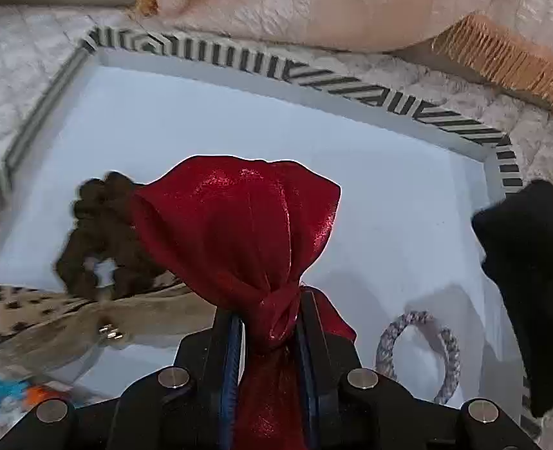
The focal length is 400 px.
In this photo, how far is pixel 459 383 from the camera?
8.25 inches

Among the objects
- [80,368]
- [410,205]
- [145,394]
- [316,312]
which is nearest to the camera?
[145,394]

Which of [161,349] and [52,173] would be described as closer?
[161,349]

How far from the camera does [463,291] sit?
9.42 inches

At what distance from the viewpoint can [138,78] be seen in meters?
0.27

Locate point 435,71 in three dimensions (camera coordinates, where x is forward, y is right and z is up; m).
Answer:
(0.351, 0.158, 0.150)

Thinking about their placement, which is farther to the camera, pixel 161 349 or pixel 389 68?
pixel 389 68

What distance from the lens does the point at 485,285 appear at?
246 millimetres

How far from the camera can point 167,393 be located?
73 millimetres

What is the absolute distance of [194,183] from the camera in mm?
113

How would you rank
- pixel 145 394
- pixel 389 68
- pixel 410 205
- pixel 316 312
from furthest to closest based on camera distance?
pixel 389 68
pixel 410 205
pixel 316 312
pixel 145 394

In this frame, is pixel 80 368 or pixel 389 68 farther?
pixel 389 68

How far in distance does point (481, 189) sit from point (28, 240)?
0.32 meters

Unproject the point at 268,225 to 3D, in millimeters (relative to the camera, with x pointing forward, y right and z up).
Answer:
(114, -2, 0)

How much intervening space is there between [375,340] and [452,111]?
0.573 ft

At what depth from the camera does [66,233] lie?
0.21m

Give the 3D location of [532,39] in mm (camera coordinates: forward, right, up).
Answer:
(283, 239, 168)

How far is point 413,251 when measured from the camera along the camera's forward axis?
0.806 feet

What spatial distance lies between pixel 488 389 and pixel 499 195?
5.71 inches

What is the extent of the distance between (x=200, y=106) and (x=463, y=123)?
0.20 meters

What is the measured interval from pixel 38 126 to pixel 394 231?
23.5cm

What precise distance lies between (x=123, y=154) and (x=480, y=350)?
0.26 m

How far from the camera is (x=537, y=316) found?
145 mm
